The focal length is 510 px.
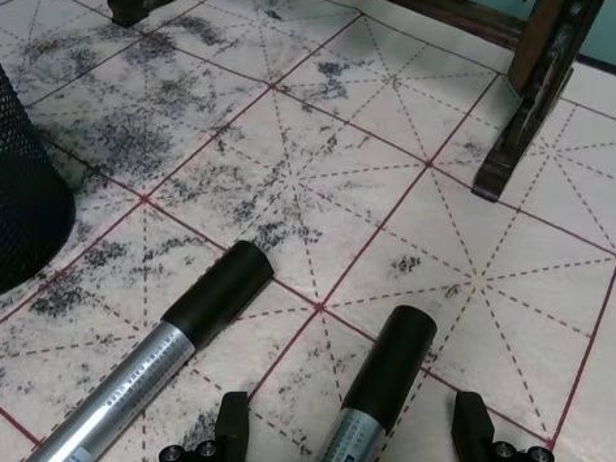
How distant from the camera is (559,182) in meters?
0.251

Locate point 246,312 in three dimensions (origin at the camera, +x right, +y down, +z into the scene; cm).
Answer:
(-2.4, 3.3, 20.7)

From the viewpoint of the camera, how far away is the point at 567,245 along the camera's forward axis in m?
0.227

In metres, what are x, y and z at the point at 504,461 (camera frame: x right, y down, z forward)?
(0.054, 0.063, 0.135)

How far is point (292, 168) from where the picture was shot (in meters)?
0.256

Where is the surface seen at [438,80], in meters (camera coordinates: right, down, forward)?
(0.077, -0.089, 0.301)

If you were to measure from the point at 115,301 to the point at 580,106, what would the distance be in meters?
0.268

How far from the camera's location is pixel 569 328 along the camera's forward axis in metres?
0.201

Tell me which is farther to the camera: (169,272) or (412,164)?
(412,164)

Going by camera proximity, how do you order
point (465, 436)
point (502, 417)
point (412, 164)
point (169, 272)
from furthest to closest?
point (412, 164), point (169, 272), point (502, 417), point (465, 436)

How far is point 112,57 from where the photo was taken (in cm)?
31.1

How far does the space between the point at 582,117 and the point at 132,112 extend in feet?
0.818

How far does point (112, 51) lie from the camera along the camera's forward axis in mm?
315

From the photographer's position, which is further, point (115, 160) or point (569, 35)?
point (115, 160)

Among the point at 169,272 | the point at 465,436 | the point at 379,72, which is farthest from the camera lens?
the point at 379,72

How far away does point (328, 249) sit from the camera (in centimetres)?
22.6

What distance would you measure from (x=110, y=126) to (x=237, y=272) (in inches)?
5.01

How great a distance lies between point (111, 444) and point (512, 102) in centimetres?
26.3

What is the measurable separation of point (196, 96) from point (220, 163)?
0.054 m

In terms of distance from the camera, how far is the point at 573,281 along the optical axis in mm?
215

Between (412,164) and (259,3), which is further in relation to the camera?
(259,3)

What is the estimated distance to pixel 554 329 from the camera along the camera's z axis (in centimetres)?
20.1

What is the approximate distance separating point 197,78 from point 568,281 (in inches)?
8.81
